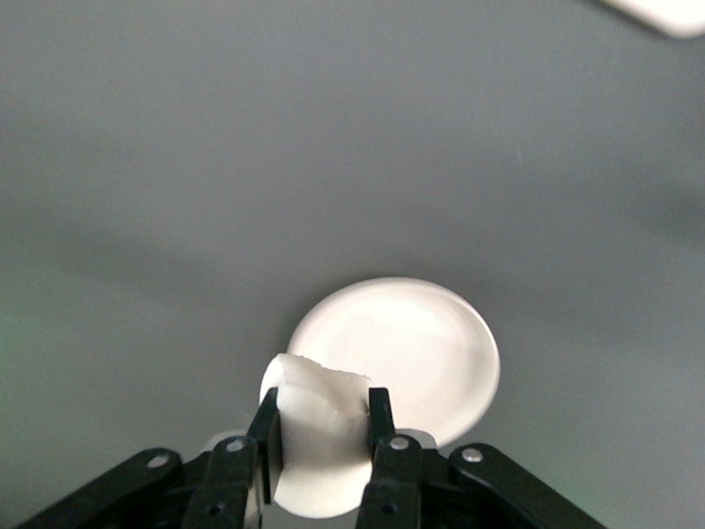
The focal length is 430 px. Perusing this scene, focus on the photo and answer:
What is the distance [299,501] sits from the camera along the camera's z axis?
0.145 metres

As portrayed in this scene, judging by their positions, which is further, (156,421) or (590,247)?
(156,421)

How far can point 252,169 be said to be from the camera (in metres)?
0.361

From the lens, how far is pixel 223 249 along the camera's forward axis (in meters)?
0.389

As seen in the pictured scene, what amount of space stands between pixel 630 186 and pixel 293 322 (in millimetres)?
328

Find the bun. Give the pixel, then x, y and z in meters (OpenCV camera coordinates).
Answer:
[321, 413], at (-0.011, 0.047, 0.137)

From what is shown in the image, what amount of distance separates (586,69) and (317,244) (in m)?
0.260

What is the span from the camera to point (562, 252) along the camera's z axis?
39.1 centimetres

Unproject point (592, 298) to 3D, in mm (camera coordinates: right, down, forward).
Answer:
(228, 28, 409)

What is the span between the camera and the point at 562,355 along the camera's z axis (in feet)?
1.423

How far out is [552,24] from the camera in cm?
32.1

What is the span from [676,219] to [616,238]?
0.054 meters

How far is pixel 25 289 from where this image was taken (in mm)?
403

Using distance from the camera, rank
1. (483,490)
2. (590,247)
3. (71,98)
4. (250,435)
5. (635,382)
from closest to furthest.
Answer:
1. (483,490)
2. (250,435)
3. (71,98)
4. (590,247)
5. (635,382)

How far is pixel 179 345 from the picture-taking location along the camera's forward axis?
42.8cm

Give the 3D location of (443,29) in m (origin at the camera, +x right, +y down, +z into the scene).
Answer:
(0.066, -0.182, 0.322)

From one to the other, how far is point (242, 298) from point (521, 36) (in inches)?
12.72

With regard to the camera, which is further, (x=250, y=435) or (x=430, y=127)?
(x=430, y=127)
